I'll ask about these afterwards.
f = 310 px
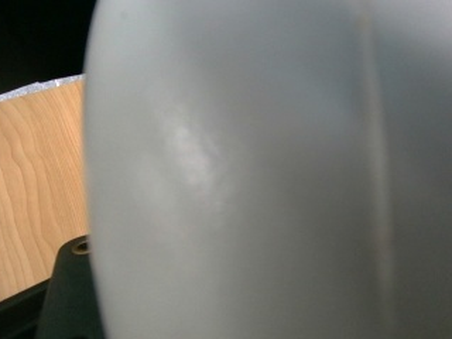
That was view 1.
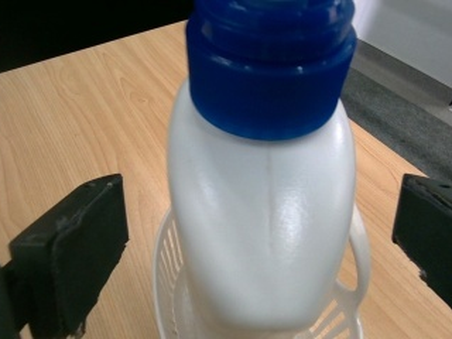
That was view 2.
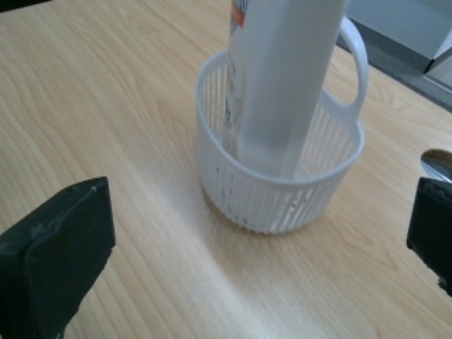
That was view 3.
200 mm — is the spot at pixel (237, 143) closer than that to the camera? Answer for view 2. yes
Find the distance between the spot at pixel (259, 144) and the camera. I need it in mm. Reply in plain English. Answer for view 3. 184 mm or so.
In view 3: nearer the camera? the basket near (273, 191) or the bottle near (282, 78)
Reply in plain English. Going with the bottle.
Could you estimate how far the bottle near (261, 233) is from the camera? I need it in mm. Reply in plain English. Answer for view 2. I'd estimate 64 mm.
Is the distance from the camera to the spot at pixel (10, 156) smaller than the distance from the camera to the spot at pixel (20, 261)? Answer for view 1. no
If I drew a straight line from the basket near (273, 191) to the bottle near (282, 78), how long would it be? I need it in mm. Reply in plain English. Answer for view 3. Looks like 74 mm.
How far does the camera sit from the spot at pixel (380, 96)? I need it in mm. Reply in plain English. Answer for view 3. Around 369 mm.
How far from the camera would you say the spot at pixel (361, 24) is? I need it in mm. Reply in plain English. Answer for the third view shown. 1584 mm, roughly.
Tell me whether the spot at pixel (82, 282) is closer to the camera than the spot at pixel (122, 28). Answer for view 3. yes
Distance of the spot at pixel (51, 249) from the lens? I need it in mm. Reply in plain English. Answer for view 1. It's about 315 mm away.
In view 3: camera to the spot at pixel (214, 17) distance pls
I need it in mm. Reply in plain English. It's roughly 466 mm from the lens.
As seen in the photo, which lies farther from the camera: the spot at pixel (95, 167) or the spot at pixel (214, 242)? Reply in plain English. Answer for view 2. The spot at pixel (95, 167), it's more distant.
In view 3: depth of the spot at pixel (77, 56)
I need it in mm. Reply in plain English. The depth is 391 mm.
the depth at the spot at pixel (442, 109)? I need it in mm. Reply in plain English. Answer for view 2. Roughly 1360 mm.
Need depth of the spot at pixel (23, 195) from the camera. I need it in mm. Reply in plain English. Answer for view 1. Somewhere near 355 mm.
